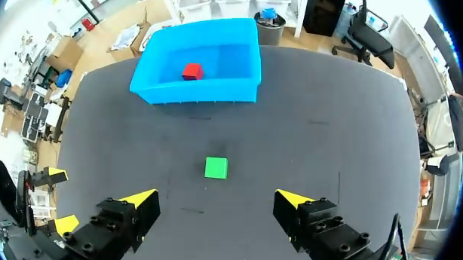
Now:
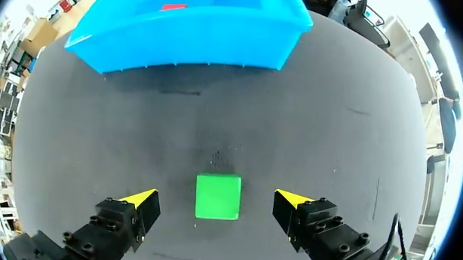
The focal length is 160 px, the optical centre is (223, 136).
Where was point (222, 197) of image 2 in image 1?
[216, 165]
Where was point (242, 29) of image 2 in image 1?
[226, 87]
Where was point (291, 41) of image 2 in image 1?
[253, 88]
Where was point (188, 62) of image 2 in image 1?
[204, 101]
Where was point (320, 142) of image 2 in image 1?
[277, 142]
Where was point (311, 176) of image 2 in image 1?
[270, 162]
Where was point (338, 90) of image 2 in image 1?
[295, 109]
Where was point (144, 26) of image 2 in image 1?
[179, 86]
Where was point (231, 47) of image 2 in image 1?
[224, 94]
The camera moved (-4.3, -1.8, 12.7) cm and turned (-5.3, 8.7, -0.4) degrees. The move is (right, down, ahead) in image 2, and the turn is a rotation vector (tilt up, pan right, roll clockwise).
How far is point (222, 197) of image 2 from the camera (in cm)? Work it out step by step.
Match in image 1: (216, 165)
Lens distortion: small
With the camera's turn undone = (216, 165) rotated by (5.3, -8.7, 0.4) degrees = (191, 150)
Disparity in y = 150 - 197 = -47 px
Pixels from centre = 150 - 136 = 14 px
Depth = (focal length * move down - pixels from centre * move ahead) / disparity = (160 * (-1.8) - 14 * 12.7) / (-47) = (-288 - 177.8) / (-47) = -465.8 / (-47) = 9.9 cm
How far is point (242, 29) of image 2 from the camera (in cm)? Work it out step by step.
Match in image 1: (226, 87)
Lens distortion: too large to triangulate
Estimated depth ≈ 9.7 cm
